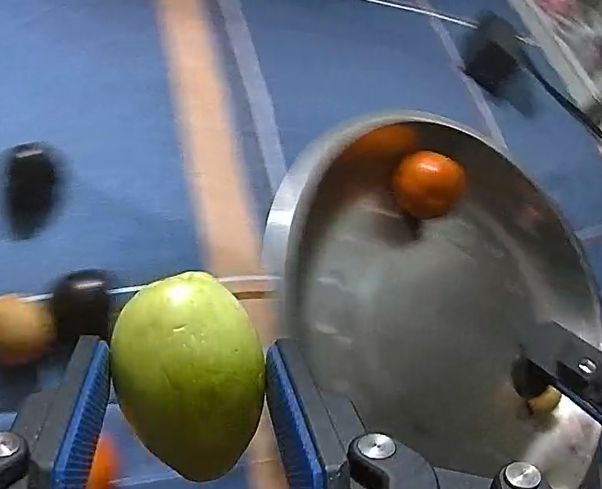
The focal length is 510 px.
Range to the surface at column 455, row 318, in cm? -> About 26.8 centimetres
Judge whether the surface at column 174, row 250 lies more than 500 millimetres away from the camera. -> No
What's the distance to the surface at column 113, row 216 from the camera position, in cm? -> About 20.2 centimetres
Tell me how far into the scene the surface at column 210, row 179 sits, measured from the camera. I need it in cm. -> About 23.1 centimetres
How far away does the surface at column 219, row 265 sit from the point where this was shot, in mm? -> About 215 millimetres
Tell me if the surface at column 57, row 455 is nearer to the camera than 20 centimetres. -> Yes
